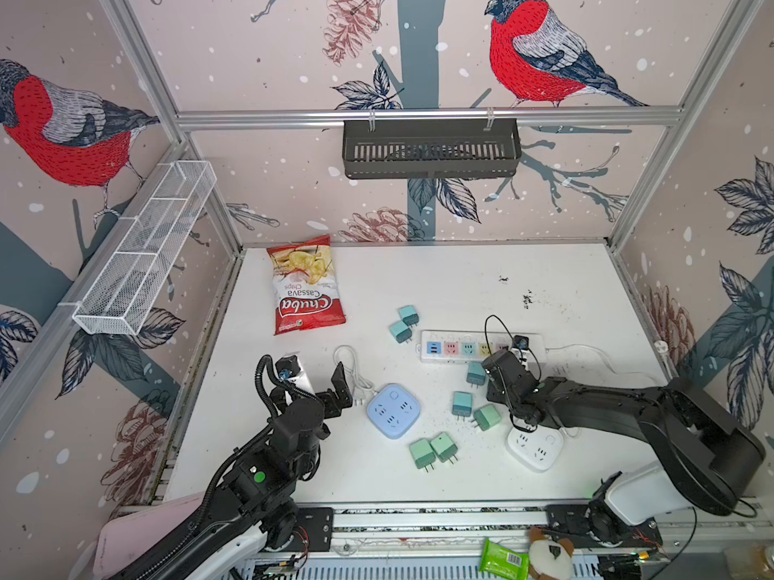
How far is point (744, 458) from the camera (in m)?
0.45
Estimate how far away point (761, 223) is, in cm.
72.4
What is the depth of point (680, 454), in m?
0.44
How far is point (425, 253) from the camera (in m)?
1.23
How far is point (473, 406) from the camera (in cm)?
89.5
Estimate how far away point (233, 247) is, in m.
1.25
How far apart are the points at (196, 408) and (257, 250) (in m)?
0.52
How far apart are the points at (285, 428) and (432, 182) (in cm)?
77.8
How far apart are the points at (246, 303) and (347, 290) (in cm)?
27.9
